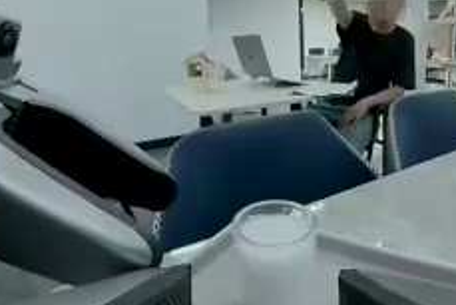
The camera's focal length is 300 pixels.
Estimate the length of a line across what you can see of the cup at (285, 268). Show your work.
Real span ≈ 4.7 cm
Edge pixels: (241, 268), (313, 268)
Span in the image = 313 − 241 = 72 px
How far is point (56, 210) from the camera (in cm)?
9.9
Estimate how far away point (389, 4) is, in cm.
132.3
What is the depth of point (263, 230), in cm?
18.7
